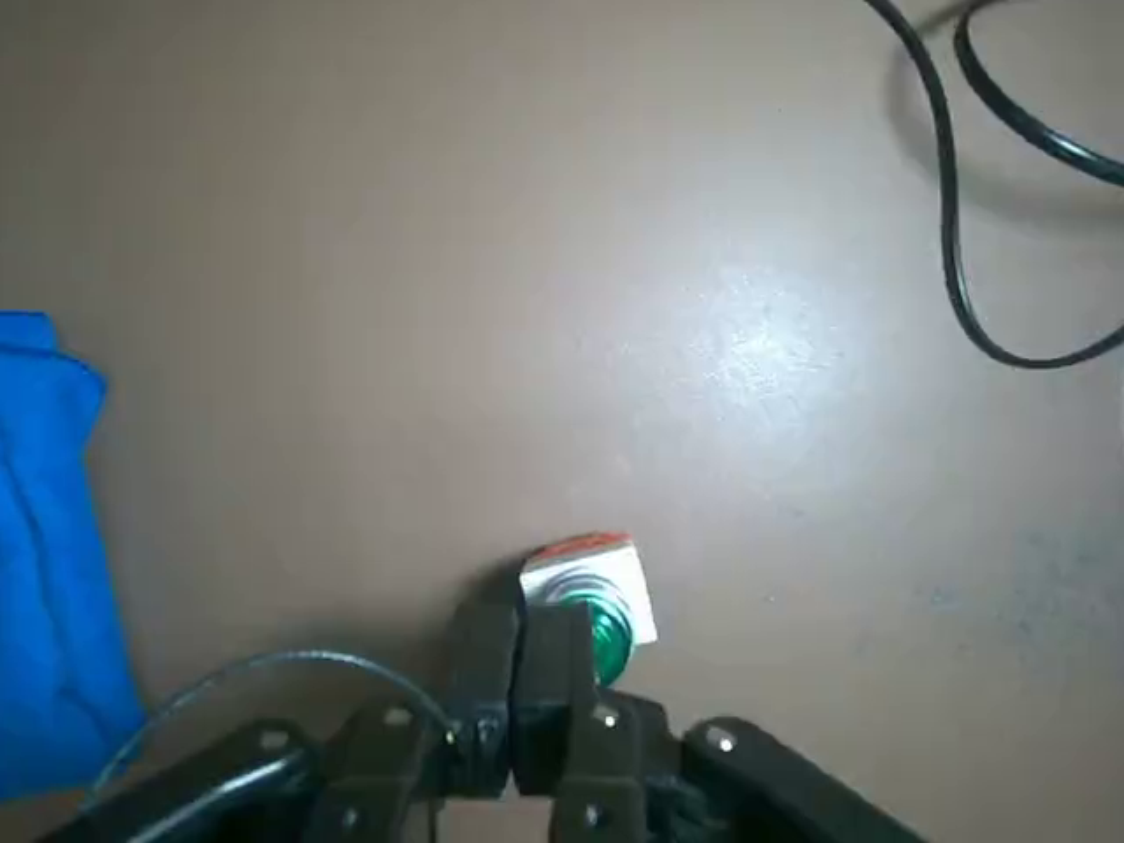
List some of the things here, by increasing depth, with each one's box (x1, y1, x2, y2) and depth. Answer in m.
black cable: [864, 0, 1124, 371], 0.182 m
blue cloth: [0, 311, 142, 799], 0.240 m

